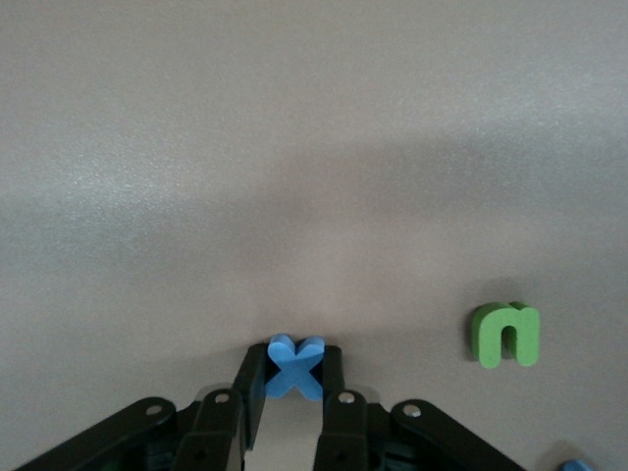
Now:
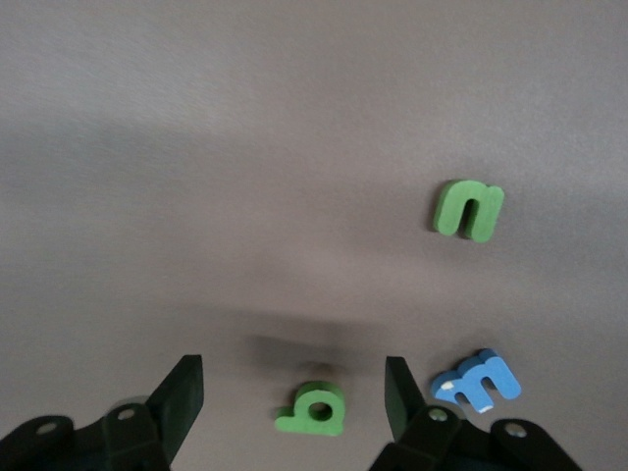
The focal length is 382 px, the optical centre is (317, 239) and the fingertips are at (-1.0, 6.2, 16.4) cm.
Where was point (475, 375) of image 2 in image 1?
out of view
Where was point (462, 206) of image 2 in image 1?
[499, 335]
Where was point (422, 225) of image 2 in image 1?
[462, 355]
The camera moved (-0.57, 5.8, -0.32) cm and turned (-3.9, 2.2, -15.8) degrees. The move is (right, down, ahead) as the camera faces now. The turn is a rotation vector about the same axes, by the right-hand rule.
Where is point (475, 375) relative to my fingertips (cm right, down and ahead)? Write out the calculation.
Match in image 1: out of view, so can't triangulate
Estimated depth ~ 17.0 cm
Right of the camera = (x - centre x) * depth / focal length = (475 - 317) * 17.0 / 382 = 7.0 cm
Down from the camera = (y - centre y) * depth / focal length = (375 - 239) * 17.0 / 382 = 6.1 cm
From the fingertips = (right, down, depth) - fingertips = (7.0, 6.1, 17.0) - (-1.0, 6.2, 16.4) = (8.0, -0.1, 0.6) cm
Is that point where the fingertips would close? no
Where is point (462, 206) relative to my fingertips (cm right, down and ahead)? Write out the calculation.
Match in image 1: (499, 335)
Lens distortion: small
Corrected for the turn = (499, 335) rotated by (3.9, -2.2, 15.8) degrees = (450, 349)
Shift in y = 349 - 206 = 143 px
Pixels from centre = 349 - 239 = 110 px
Depth = (focal length * move down - pixels from centre * move ahead) / shift = (382 * 5.8 - 110 * (-0.32)) / 143 = (2215.6 - (-35.2)) / 143 = 2250.8 / 143 = 15.7 cm
Right of the camera = (x - centre x) * depth / focal length = (462 - 317) * 15.7 / 382 = 6.0 cm
Down from the camera = (y - centre y) * depth / focal length = (206 - 239) * 15.7 / 382 = -1.4 cm
From the fingertips = (right, down, depth) - fingertips = (6.0, -1.4, 15.7) - (-1.0, 6.2, 16.4) = (7.0, -7.6, -0.7) cm
Is that point where the fingertips would close? no
